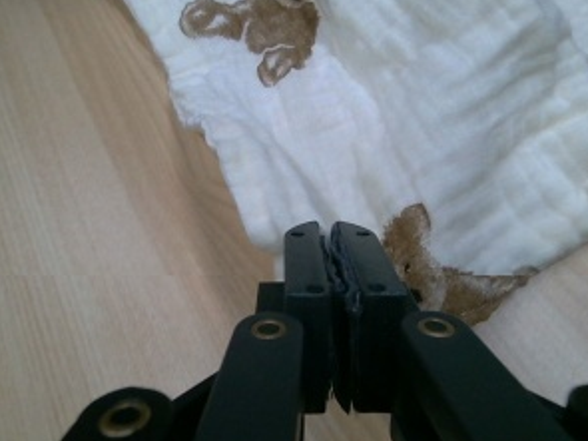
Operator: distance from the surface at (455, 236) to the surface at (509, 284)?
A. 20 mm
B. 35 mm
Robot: A. 20 mm
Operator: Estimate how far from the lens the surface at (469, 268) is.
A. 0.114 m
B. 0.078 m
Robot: A. 0.114 m
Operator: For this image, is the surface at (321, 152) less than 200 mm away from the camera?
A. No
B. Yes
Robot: B. Yes
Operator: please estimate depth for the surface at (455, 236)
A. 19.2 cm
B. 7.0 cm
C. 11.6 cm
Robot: C. 11.6 cm
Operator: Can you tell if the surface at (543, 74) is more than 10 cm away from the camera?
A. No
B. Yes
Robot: B. Yes
